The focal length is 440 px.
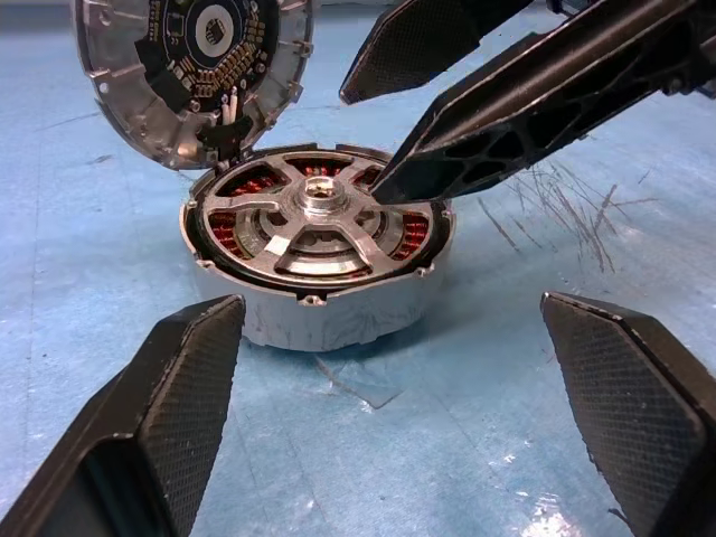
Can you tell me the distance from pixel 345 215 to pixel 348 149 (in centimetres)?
4.8

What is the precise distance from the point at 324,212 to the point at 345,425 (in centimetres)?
6.8

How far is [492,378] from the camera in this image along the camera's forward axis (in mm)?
140

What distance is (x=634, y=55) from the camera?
0.083m

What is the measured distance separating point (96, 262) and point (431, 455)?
14.5cm

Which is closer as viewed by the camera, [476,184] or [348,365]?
[476,184]

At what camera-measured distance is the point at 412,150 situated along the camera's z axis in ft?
0.323

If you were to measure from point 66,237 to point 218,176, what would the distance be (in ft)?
0.262

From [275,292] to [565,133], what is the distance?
0.080 metres

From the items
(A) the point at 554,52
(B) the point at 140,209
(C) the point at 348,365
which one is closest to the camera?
(A) the point at 554,52

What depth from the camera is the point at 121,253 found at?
0.583ft

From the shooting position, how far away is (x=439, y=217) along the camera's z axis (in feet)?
0.499

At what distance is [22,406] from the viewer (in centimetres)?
12.4

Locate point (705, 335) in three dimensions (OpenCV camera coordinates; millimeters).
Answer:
(131, 24, 164)

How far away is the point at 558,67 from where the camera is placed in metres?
0.086

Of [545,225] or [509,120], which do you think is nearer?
[509,120]

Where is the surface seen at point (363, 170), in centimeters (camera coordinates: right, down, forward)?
(0.2, -3.9, 17.1)

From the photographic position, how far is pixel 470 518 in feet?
0.354

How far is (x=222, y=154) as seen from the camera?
155mm

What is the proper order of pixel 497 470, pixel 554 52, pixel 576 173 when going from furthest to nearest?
1. pixel 576 173
2. pixel 497 470
3. pixel 554 52

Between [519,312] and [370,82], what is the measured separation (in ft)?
0.319

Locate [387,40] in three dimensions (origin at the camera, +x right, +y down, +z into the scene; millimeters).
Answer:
(9, -71, 133)

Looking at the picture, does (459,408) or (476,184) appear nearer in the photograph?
(476,184)
